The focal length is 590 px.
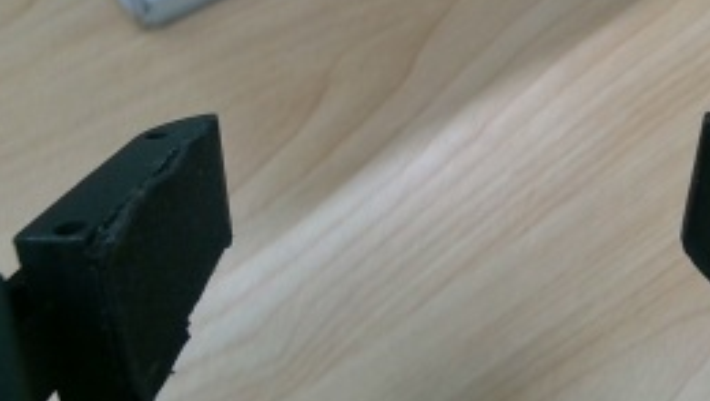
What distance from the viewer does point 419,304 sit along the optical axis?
0.161 metres

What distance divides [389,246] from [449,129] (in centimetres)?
4.3

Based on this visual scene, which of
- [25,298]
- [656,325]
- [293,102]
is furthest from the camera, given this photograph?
[293,102]

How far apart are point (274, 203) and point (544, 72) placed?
9.8cm

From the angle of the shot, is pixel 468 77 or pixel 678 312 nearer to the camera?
pixel 678 312

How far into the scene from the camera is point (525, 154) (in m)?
0.178

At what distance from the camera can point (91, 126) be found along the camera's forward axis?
19.5 cm

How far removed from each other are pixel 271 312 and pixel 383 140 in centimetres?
6.1

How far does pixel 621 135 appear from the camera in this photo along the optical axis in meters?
0.178

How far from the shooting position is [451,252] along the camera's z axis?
0.166 meters

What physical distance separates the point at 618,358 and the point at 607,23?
0.388ft

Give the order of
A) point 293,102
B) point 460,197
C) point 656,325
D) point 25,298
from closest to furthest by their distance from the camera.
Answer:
1. point 25,298
2. point 656,325
3. point 460,197
4. point 293,102

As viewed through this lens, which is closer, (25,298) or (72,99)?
(25,298)

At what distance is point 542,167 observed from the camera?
0.176 meters

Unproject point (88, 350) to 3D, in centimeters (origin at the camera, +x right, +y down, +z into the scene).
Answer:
(-3.1, 1.8, 7.6)

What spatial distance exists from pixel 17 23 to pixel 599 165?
20.6cm

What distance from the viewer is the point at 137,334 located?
0.078m

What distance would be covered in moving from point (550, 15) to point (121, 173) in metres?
0.168

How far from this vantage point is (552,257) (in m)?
0.163

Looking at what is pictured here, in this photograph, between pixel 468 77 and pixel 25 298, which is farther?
pixel 468 77

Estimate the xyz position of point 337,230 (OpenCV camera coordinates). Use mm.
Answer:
(-5, 8, 172)

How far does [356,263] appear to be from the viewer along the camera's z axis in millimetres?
167

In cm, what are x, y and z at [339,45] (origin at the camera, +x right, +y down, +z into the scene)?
(-0.5, -5.4, 20.4)
